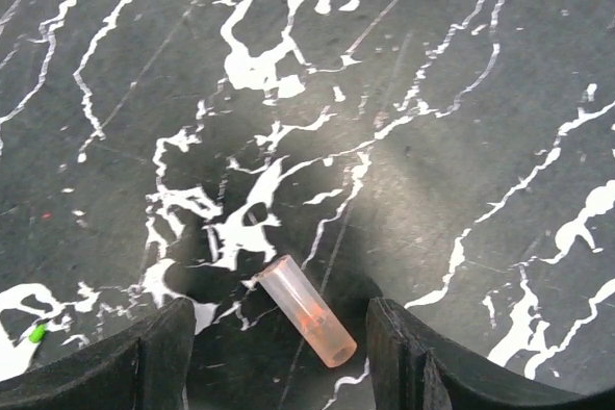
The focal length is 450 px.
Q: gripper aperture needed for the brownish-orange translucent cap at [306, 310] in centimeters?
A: 1.2 centimeters.
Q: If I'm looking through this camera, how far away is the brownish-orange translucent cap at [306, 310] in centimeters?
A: 14.9 centimeters.
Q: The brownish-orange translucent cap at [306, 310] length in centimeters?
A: 4.2 centimeters.
